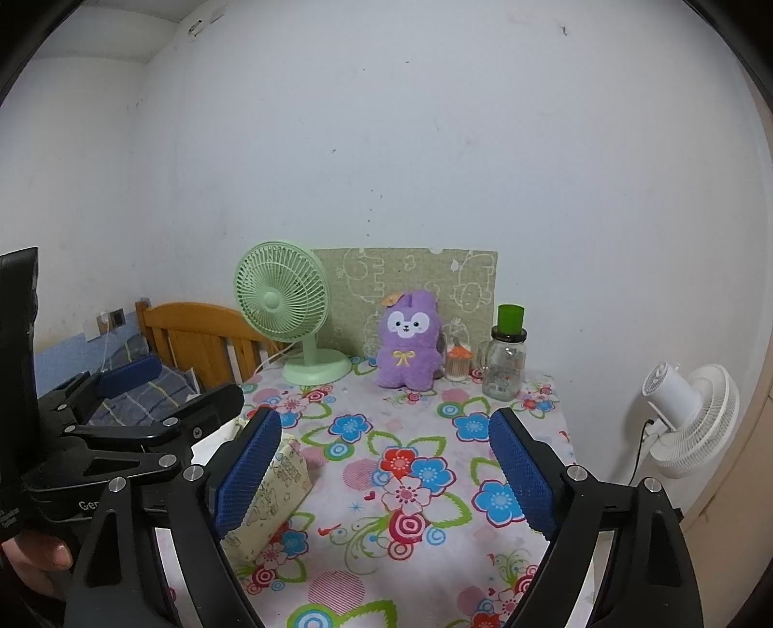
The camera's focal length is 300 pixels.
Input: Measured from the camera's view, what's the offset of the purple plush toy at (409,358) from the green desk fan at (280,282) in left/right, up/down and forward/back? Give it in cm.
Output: Right by 24.9 cm, down by 14.9 cm, forward by 7.0 cm
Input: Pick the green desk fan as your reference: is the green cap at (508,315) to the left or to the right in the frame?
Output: Right
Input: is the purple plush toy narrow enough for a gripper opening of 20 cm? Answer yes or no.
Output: Yes
